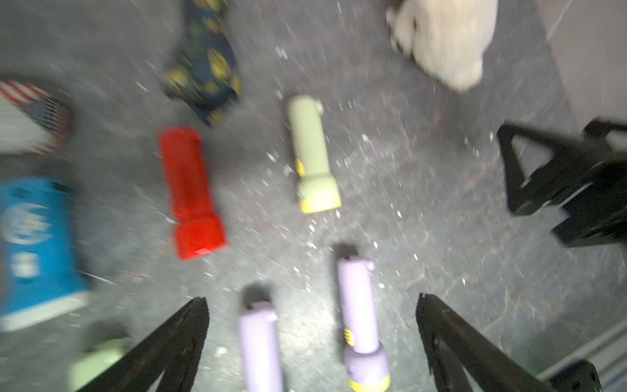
What distance separates the green flashlight near [312, 152] from the camera (cm)? Round it. Tell me briefly.
Answer:
23 cm, roughly.
Depth of the spot at [255, 171] from the viewer (cm)? Round it. Tell me briefly.
Answer:
The camera is 25 cm from the spot at [255, 171].
Which lies at a shorter distance from the camera: the dark patterned cloth near [203, 68] or the spot at [395, 35]? Tell me briefly.
Answer:
It's the dark patterned cloth near [203, 68].
